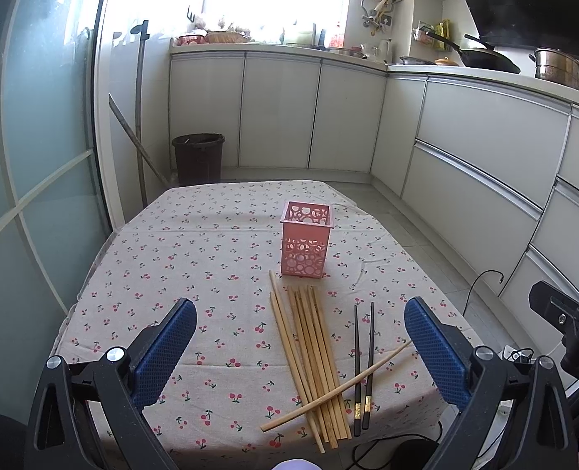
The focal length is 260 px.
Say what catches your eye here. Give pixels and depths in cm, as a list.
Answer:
- bench (144, 249): 43.6 cm
- pink holder (306, 238): 37.6 cm

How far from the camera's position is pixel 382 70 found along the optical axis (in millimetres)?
1169

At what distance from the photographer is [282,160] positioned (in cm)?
141.8

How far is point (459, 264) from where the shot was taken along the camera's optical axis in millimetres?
845

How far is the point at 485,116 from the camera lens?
0.620 metres

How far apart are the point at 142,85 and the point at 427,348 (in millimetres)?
1136

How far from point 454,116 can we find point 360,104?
2.081ft

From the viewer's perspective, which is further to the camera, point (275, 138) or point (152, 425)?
point (275, 138)

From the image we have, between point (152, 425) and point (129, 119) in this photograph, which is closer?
point (152, 425)

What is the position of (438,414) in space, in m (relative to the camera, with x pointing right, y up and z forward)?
(0.276, -0.344, 0.335)

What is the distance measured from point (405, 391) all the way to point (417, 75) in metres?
1.279

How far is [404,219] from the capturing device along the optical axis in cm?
122.5

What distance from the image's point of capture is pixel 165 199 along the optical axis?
625mm

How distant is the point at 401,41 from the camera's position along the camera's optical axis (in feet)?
4.407

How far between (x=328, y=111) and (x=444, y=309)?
1230mm

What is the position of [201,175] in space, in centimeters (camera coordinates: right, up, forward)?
(-40.3, 26.8, 110.6)

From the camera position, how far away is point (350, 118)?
1.327m

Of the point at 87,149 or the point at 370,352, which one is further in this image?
the point at 87,149
